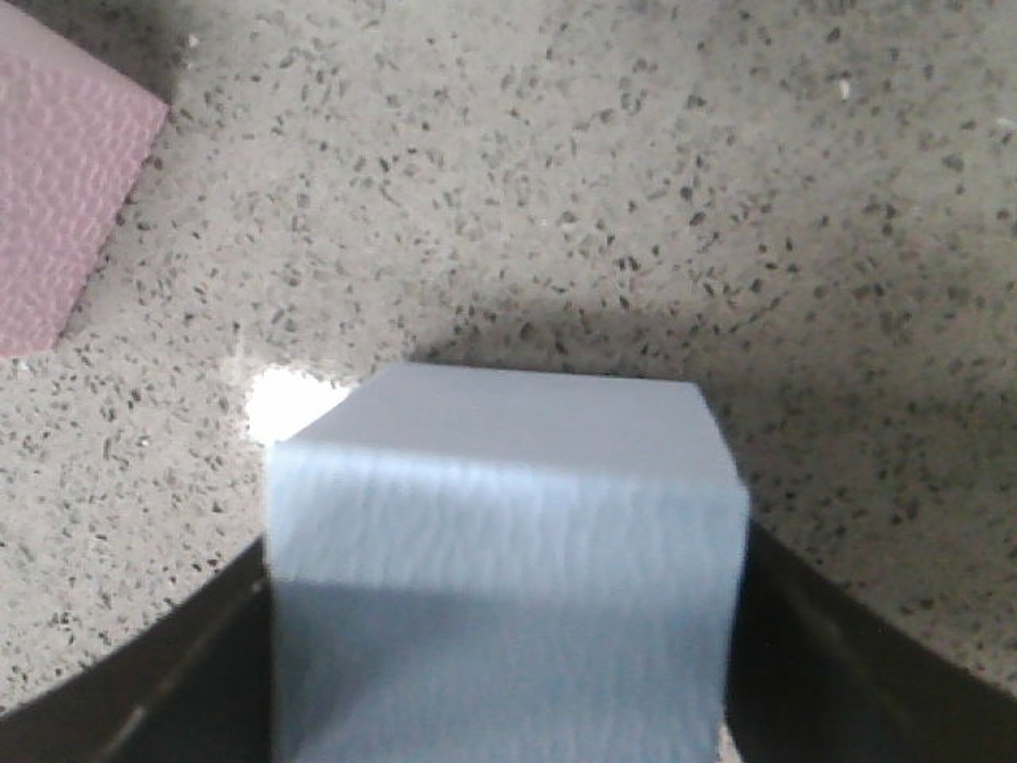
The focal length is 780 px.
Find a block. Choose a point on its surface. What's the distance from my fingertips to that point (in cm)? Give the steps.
Where the fingertips would meet: pixel (523, 577), depth: about 11.7 cm
Block: pixel (501, 542), depth: about 9.7 cm
Forward = object depth - fingertip depth = 9.7 - 11.7 = -2.0 cm
Right of the fingertips: about -0.3 cm
Down from the fingertips: about -1.0 cm
Distance = sqrt(forward^2 + right^2 + down^2) = sqrt((-2.0)^2 + (-0.3)^2 + (-1.0)^2) = 2.3 cm
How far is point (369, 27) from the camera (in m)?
0.15
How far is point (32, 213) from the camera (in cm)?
14.0
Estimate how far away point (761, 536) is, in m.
0.10
